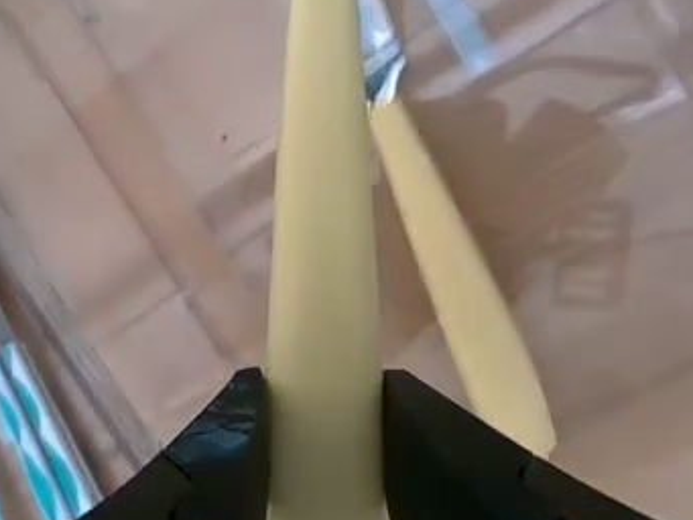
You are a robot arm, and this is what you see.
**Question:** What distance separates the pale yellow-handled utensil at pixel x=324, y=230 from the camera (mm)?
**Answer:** About 100 mm from the camera.

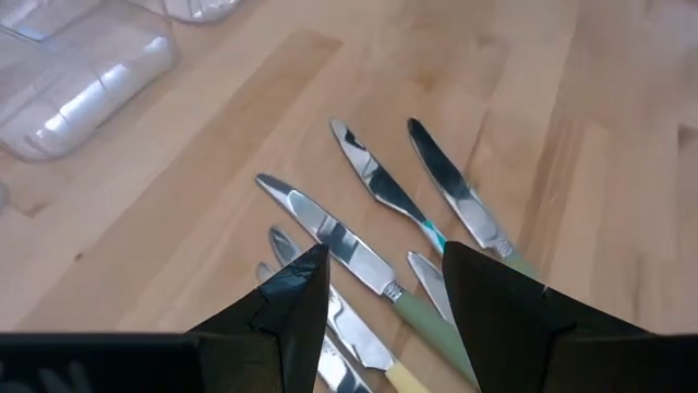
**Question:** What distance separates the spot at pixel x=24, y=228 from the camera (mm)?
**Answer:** About 212 mm from the camera.

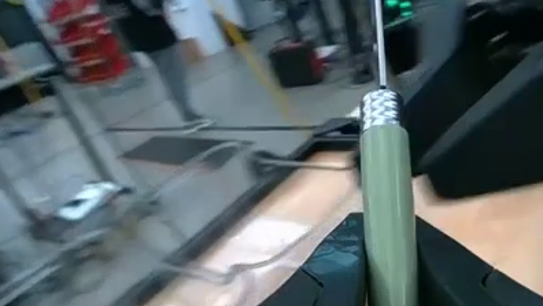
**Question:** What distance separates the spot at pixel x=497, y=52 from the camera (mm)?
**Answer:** About 157 mm from the camera.

